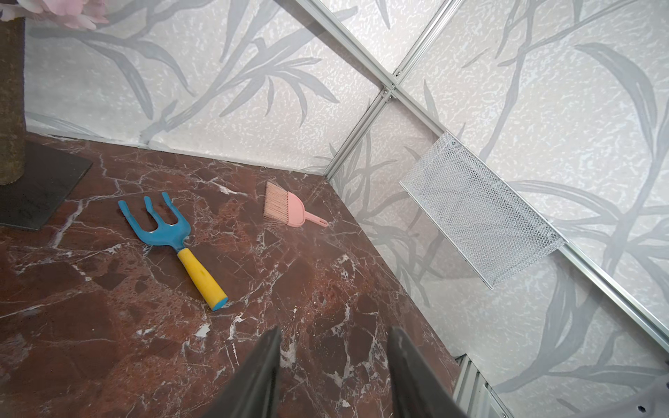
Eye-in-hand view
Which side of the fingers is the matt yellow handle on, and how far over? 0.186 m left, more or less.
how far do I still have to push forward to be even with the matt yellow handle About 0.200 m, forward only.
